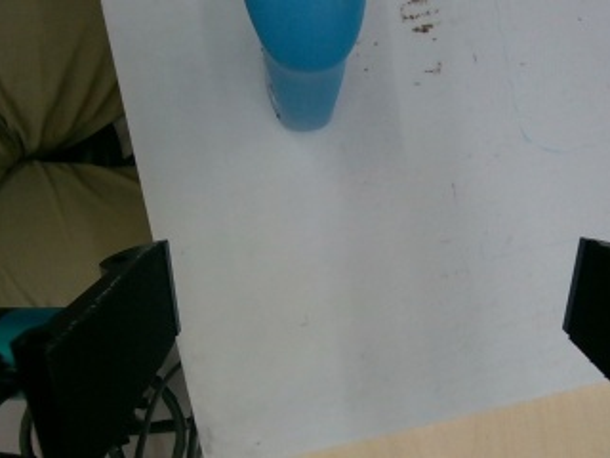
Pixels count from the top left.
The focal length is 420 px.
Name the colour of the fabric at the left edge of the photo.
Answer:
Olive tan
For this image, determine the depth of the spot at pixel <71, 147>.
Answer:
531 millimetres
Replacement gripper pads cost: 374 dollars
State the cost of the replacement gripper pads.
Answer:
The replacement gripper pads cost 374 dollars.
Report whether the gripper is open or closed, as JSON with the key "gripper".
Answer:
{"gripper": "open"}
Could you estimate how far the bottle @ <304, 60> is from the camera?
Answer:
174 millimetres
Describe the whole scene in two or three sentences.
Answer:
The camera looks down on a white surface with a few brownish marks, and a blue, bottle-like object is partly in view at the top. Two black gripper jaws show at the left and right edges. Olive-tan fabric and some dark cables are visible along the left side, and a strip of light wood-coloured surface shows at the bottom right.
